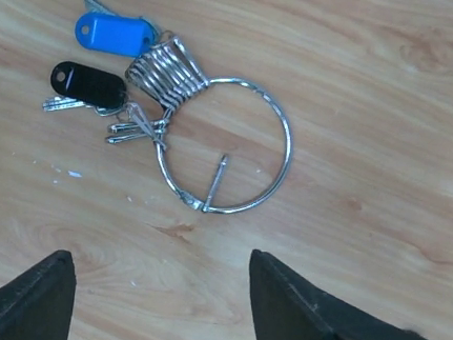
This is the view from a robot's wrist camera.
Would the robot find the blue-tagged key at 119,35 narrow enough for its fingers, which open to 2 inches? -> Yep
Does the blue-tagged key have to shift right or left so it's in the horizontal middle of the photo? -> Right
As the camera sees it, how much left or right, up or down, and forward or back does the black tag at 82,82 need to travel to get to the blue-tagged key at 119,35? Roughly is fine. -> Right: 1 inch, up: 1 inch and back: 0 inches
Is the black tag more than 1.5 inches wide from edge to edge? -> Nope
